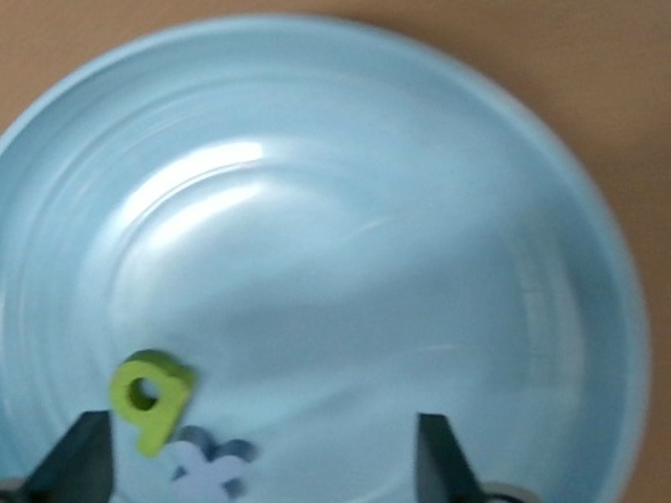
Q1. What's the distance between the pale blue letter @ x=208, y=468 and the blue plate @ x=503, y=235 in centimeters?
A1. 11.8 cm.

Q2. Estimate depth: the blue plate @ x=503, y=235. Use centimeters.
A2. 17.6 cm.

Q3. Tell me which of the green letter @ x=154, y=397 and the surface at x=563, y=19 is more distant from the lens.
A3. The green letter @ x=154, y=397.

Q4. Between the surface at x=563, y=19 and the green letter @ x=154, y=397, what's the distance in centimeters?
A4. 16.7 cm.

